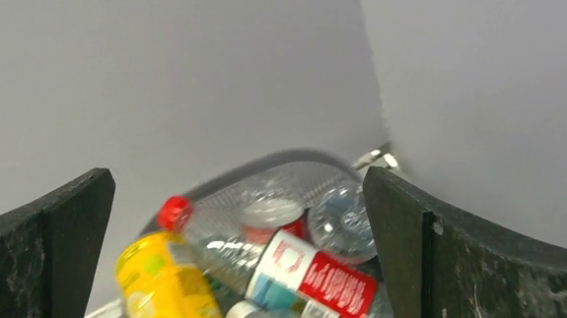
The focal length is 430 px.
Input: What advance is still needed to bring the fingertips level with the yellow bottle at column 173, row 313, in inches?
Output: Only counting the approach direction, the yellow bottle at column 173, row 313 is forward of the fingertip plane by 0.4 inches.
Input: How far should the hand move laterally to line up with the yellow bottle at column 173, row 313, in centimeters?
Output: For the fingers to line up with the yellow bottle at column 173, row 313, the hand should shift 5.3 centimeters left.
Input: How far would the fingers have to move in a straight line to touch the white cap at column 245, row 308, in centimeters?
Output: The gap from the gripper tips to the white cap at column 245, row 308 is around 21.5 centimeters.
